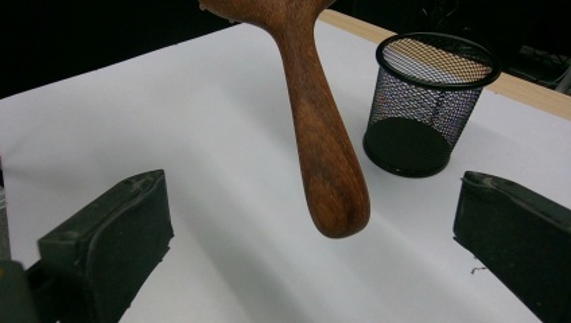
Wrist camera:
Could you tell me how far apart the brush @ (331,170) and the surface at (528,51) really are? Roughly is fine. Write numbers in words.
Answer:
two hundred four centimetres
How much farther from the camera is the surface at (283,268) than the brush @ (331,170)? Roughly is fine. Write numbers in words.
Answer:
eight centimetres
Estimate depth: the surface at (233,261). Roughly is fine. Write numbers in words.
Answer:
twenty-two centimetres
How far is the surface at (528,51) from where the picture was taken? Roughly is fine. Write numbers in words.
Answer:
one hundred fifty-eight centimetres
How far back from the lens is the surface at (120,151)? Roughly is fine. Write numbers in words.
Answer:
thirty centimetres
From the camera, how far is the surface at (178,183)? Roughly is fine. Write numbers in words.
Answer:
twenty-seven centimetres
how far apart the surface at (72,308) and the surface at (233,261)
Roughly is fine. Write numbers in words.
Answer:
seventeen centimetres
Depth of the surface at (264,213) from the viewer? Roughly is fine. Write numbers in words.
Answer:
twenty-five centimetres
